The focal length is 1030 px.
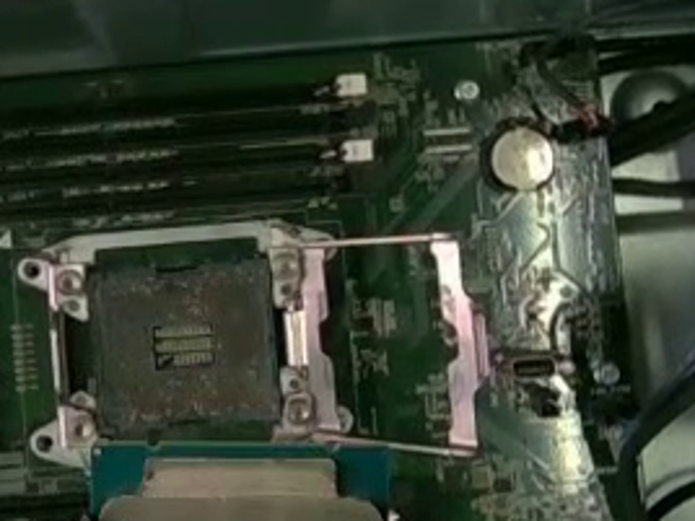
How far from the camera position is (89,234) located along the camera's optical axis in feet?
1.070

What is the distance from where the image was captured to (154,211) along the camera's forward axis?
1.077 ft

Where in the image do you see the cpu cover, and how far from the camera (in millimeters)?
(392, 340), 342 millimeters

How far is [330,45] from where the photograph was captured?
332mm

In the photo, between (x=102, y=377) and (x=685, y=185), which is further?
(x=685, y=185)

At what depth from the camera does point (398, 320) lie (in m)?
0.342

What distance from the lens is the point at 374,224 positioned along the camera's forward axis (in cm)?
34.0

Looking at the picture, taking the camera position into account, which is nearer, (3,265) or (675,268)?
(3,265)

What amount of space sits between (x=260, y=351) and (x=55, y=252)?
0.239 feet

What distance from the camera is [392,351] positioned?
34.2 centimetres

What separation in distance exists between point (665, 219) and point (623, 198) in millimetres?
15

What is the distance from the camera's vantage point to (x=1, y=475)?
1.066 ft

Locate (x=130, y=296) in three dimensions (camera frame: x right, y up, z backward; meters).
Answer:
(-0.069, -0.012, -0.327)

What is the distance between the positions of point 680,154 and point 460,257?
90 mm

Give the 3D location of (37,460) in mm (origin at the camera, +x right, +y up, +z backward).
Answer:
(-99, -64, -326)

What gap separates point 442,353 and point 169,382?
8.8cm

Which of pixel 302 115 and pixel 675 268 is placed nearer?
pixel 302 115

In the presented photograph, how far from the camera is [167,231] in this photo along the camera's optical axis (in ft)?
1.080
